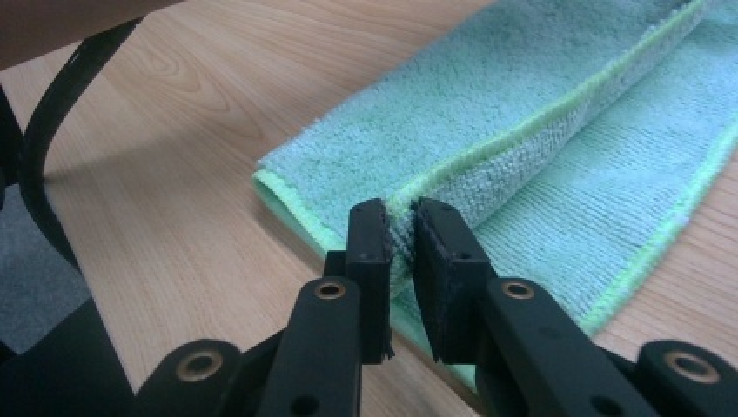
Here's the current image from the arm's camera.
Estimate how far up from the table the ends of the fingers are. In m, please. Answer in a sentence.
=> The tips are 0.026 meters up.
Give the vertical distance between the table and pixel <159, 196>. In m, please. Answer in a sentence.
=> Its height is 0.000 meters.
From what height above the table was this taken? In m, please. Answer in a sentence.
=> It's 0.117 meters up.
